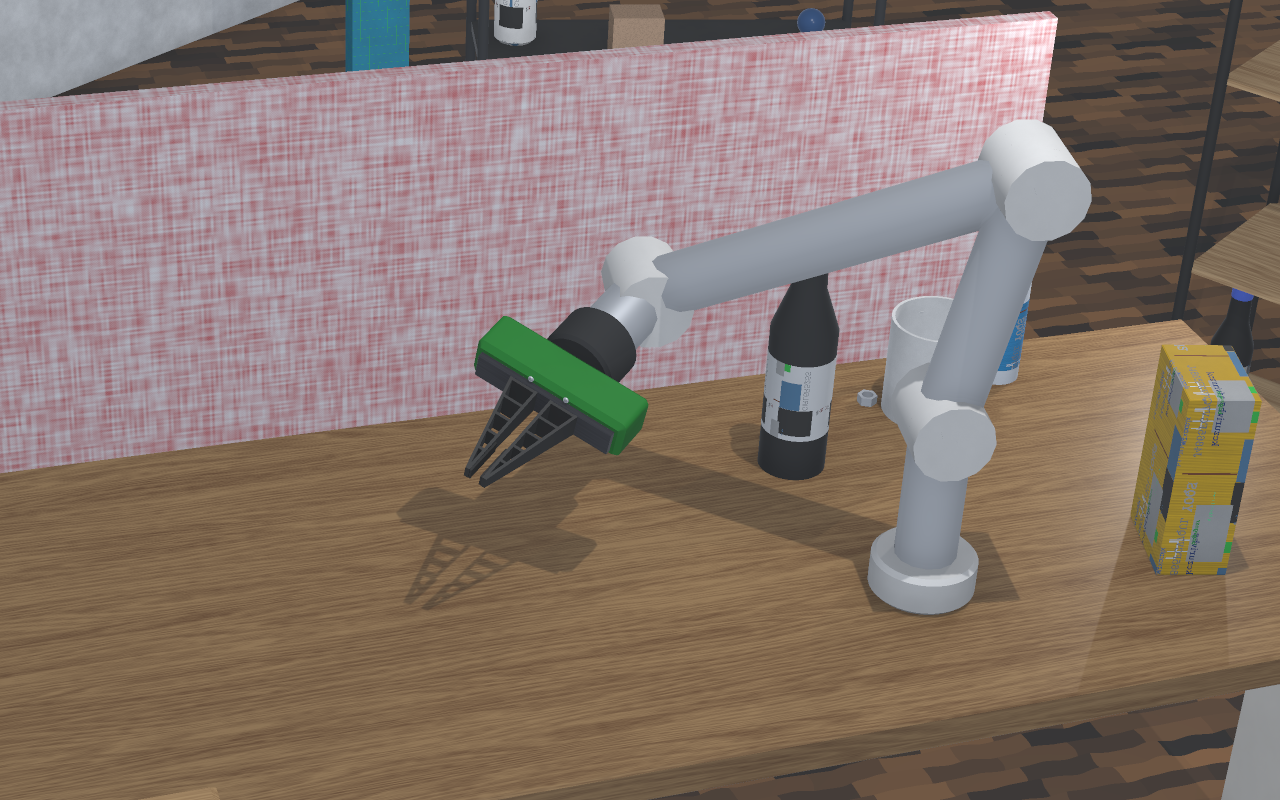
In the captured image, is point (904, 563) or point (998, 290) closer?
point (998, 290)

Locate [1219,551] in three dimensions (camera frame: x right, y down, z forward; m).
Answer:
(0.487, 0.127, 2.173)

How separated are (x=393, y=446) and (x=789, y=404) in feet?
1.158

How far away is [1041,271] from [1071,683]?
2140 millimetres

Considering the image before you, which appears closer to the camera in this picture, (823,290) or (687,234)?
(823,290)

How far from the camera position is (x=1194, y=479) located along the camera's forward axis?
213.3 centimetres

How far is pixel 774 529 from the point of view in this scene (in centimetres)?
220.7

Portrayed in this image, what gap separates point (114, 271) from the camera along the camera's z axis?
2.539m

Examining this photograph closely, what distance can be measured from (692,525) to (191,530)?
0.422 meters

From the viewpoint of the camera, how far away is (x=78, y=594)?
2.069m

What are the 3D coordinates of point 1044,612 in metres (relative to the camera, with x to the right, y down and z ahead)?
(0.332, 0.175, 2.124)

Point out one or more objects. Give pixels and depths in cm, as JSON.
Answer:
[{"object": "bottle", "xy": [799, 382], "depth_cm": 222.5}, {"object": "nut", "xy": [867, 398], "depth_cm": 238.8}]

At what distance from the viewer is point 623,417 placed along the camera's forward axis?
206.2 centimetres

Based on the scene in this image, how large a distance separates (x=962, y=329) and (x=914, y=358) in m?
0.324

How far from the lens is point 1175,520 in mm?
2153

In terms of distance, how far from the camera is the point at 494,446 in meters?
2.039

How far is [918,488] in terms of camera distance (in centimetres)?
207.3

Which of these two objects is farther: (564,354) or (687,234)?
(687,234)
